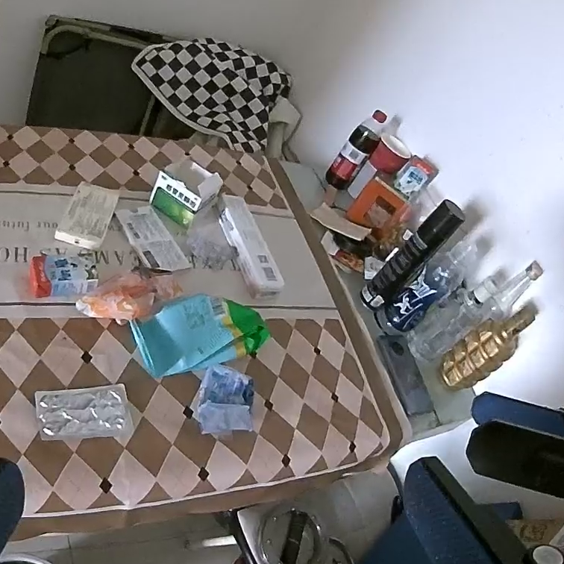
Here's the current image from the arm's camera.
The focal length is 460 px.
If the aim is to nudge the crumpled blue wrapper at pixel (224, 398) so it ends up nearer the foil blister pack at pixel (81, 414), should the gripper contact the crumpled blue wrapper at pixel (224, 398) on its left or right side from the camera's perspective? right
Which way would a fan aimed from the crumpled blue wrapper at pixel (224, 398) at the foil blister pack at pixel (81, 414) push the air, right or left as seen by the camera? left
